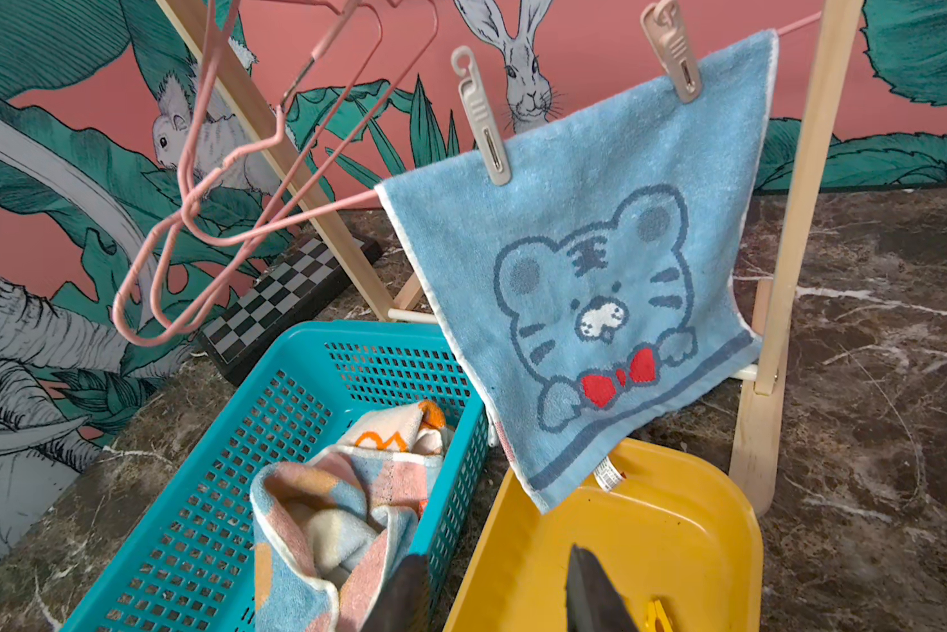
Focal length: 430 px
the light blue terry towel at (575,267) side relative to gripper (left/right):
Right.
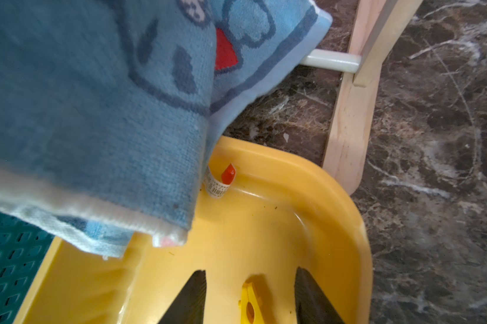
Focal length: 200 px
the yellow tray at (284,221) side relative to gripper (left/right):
Right.
